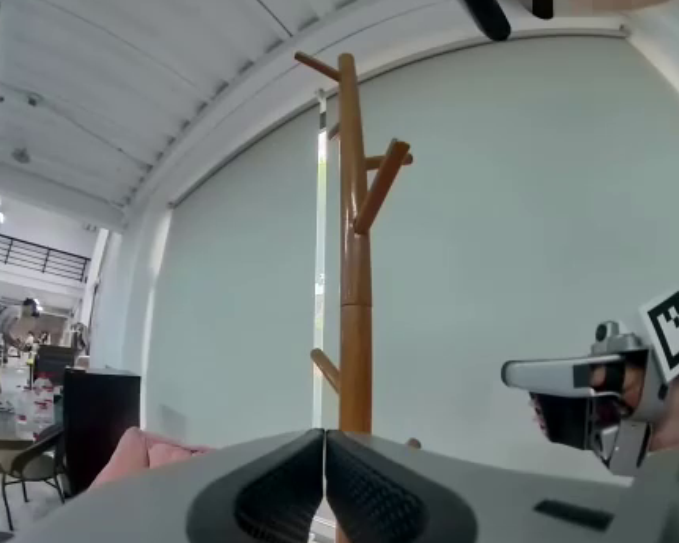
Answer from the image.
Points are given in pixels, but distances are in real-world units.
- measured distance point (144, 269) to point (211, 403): 153.5 centimetres
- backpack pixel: not visible
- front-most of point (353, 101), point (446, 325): point (353, 101)
